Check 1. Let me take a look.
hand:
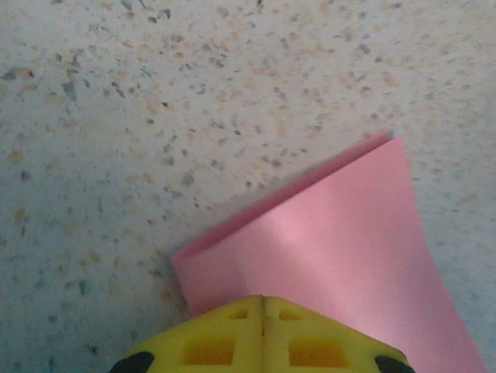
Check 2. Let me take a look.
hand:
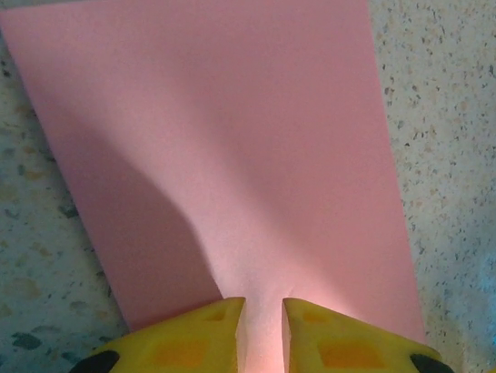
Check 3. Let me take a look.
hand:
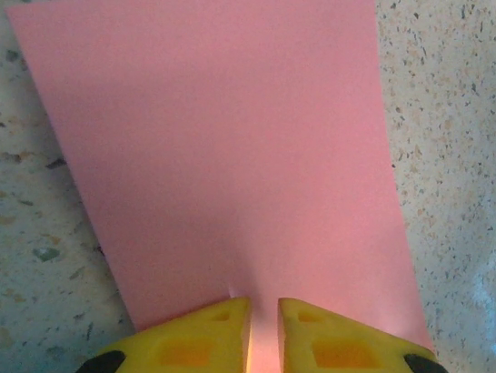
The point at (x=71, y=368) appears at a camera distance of 7.3cm.
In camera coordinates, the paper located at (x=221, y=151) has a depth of 8.8cm.
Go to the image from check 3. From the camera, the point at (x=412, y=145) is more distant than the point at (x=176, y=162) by 4.9cm.
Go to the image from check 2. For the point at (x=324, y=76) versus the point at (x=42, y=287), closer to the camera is the point at (x=42, y=287).
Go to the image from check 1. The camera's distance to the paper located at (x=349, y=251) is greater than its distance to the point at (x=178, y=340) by 5.4cm.
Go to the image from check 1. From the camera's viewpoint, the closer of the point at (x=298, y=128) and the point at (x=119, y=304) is the point at (x=119, y=304).
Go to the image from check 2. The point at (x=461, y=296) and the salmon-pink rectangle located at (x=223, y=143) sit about 13.4cm from each other.
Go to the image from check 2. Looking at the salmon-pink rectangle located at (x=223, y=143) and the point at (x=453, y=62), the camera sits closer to the salmon-pink rectangle located at (x=223, y=143).
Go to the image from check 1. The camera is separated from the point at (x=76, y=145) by 8.6cm.
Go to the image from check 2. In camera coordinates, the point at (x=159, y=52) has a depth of 7.8cm.
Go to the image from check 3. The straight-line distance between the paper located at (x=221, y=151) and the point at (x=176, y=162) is 1.2cm.
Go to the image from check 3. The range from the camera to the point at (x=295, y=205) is 10.1cm.
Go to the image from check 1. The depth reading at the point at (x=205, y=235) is 10.0cm.
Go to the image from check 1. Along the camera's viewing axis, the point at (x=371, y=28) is 13.2cm out.
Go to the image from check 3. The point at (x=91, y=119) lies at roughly 7.3cm from the camera.
